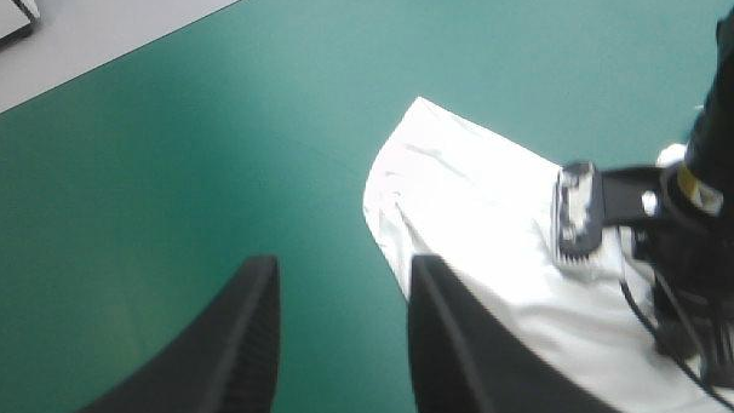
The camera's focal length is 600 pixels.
tool tip to the cloth seen at x=456, y=193 along axis: 14.8 inches
the cloth seen at x=456, y=193 left-right relation to gripper: right
